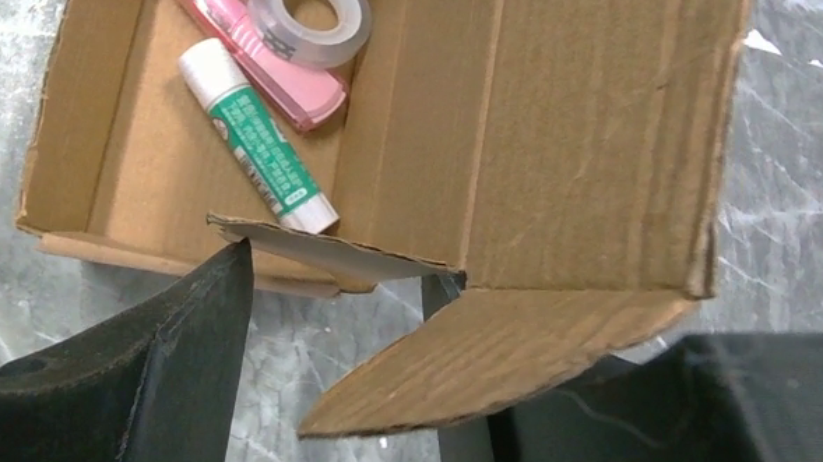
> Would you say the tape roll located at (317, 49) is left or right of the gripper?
left
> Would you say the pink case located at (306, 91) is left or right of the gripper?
left
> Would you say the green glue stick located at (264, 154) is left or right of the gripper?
left
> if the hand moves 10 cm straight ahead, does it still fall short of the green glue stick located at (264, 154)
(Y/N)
N
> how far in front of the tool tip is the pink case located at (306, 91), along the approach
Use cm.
10 cm
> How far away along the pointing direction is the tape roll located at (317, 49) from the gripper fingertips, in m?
0.11 m
